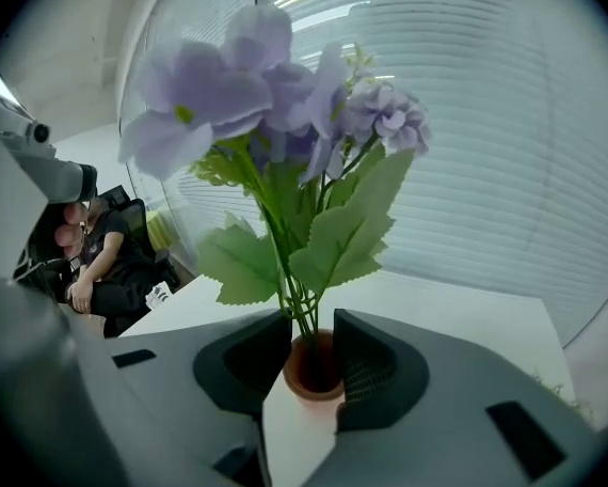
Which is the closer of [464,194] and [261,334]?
[261,334]

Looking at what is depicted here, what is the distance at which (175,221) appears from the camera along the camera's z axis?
41.86 inches

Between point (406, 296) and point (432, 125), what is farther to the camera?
point (406, 296)

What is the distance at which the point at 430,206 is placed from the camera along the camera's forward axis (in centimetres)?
23.3

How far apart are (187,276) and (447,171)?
2.23 meters

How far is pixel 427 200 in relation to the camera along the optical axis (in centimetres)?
23.2

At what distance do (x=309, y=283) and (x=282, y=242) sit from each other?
0.093ft

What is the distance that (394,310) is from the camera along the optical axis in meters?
0.25

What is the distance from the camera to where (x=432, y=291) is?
0.26m

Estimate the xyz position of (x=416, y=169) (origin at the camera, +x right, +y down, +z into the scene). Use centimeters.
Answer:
(19.0, -12.5, 21.9)

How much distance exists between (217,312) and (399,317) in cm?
35.7

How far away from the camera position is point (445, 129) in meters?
0.16

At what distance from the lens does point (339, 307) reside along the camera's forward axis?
11.11 inches

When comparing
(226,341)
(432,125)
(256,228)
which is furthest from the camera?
(256,228)

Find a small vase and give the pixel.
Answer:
(309, 392)

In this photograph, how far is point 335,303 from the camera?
0.29m

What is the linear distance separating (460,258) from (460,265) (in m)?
0.02

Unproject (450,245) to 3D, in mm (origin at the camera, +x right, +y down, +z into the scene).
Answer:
(280, 7, 239)
